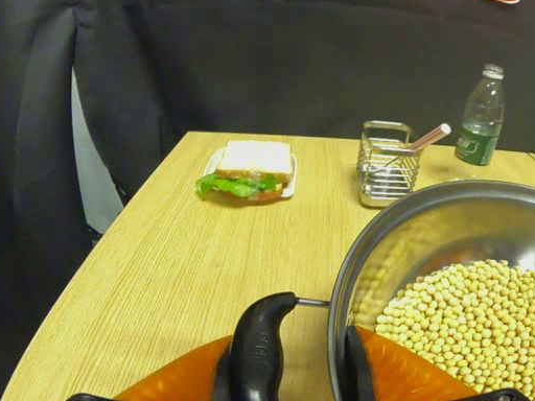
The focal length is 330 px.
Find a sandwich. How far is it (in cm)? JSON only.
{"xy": [254, 168], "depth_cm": 45.1}
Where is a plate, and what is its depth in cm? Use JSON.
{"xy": [292, 189], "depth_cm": 48.1}
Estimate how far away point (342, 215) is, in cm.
44.5
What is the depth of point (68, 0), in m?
0.51
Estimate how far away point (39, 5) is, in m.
0.44
